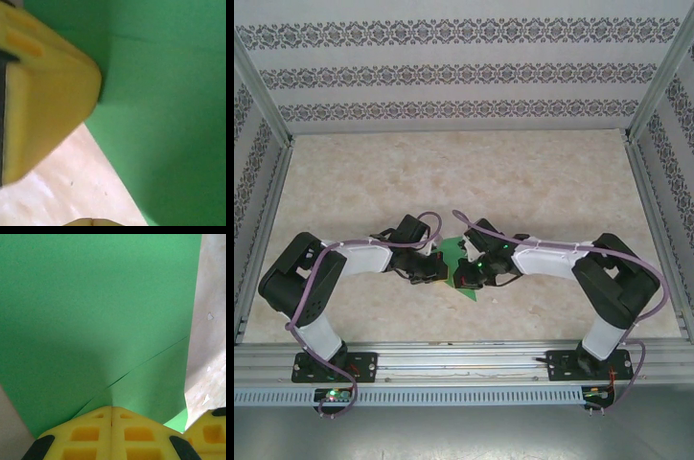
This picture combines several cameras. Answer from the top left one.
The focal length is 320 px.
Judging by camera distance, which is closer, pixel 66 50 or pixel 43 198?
pixel 66 50

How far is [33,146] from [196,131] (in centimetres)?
4.4

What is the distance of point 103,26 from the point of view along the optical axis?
0.312 ft

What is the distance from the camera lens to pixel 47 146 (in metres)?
0.087

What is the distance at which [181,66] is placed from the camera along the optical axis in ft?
0.282

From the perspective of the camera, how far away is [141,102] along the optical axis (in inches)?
3.78

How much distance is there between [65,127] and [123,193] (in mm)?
36

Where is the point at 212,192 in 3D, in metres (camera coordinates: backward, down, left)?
(-0.092, 0.023, -0.028)

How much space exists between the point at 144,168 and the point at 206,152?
0.022m

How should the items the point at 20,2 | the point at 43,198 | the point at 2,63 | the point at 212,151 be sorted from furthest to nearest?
the point at 43,198
the point at 20,2
the point at 212,151
the point at 2,63

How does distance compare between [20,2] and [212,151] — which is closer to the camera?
[212,151]

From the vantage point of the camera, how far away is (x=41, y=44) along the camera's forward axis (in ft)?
0.277

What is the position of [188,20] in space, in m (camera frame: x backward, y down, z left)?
(-0.081, -0.023, -0.019)

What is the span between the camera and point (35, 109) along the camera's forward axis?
0.242 ft

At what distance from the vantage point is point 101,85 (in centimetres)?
10.2

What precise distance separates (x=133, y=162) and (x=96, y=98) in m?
0.025

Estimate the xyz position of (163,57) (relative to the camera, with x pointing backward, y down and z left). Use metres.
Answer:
(-0.088, -0.015, -0.014)

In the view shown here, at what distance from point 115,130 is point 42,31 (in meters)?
0.039

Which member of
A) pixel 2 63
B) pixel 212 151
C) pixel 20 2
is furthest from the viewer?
pixel 20 2

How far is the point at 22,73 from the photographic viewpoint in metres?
0.066

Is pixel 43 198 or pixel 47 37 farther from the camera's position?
pixel 43 198

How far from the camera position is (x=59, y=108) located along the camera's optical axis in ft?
0.275
